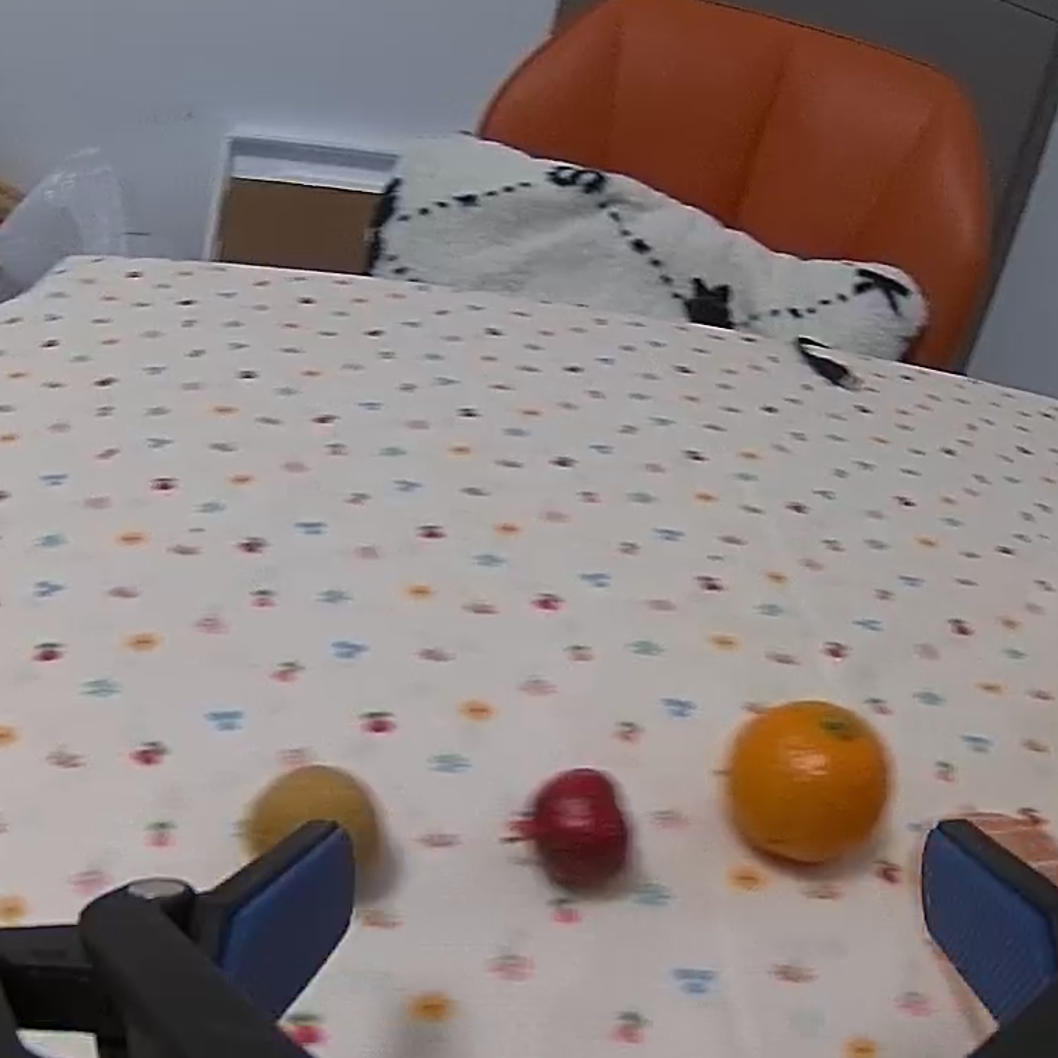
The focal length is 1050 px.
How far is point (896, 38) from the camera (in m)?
1.548
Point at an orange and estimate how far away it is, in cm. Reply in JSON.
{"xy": [805, 763], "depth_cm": 23.0}
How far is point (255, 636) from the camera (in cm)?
26.2
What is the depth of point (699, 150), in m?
0.927
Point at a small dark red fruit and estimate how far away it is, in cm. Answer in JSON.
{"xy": [579, 831], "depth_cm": 21.3}
